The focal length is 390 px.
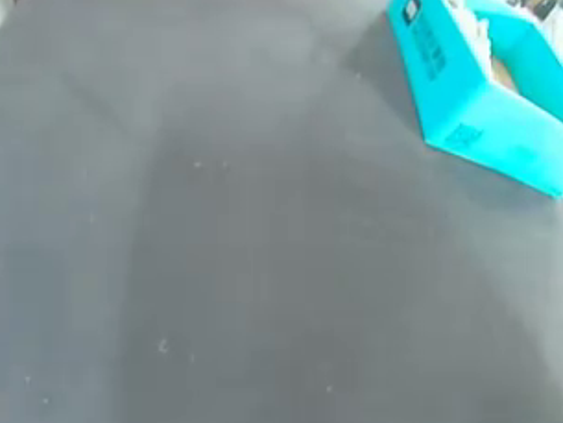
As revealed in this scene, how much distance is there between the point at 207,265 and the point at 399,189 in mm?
246

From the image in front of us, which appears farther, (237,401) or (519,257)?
(519,257)

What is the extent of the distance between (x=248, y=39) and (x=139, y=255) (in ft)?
1.160

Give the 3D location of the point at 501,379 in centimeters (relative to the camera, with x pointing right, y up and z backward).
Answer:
(26.5, -17.6, -37.3)

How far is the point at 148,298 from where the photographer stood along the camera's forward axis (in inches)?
12.51

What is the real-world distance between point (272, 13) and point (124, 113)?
30.9 centimetres

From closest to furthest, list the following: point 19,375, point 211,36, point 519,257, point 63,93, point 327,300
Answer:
point 19,375 < point 327,300 < point 63,93 < point 519,257 < point 211,36

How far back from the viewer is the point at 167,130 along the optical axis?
410mm

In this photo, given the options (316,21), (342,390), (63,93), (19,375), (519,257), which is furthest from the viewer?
(316,21)

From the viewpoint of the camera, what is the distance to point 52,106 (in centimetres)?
39.5

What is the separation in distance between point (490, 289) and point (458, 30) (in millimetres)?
337

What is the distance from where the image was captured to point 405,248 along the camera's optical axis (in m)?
0.414

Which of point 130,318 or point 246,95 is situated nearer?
point 130,318

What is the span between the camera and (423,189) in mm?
464

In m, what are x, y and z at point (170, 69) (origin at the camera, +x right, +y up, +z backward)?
(-0.132, 0.187, -0.459)

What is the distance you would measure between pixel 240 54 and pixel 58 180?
0.944ft

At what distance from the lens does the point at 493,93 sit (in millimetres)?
402

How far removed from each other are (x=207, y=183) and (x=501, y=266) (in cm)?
37.5

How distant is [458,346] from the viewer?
1.236 feet

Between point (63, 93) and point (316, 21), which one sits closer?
point (63, 93)

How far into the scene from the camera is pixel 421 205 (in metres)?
0.451

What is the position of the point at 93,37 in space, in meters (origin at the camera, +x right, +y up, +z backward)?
(-0.248, 0.262, -0.466)

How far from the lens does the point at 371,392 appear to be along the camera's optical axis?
1.075ft
